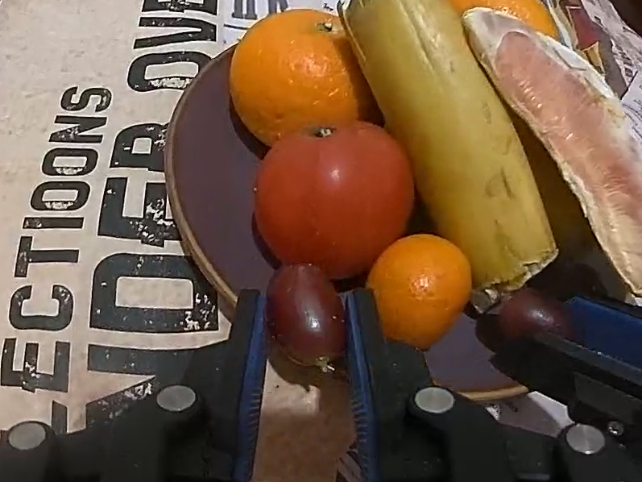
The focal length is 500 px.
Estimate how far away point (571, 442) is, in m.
0.064
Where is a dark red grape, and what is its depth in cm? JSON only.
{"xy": [305, 314], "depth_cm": 11.8}
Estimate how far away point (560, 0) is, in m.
0.330
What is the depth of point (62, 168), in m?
0.174
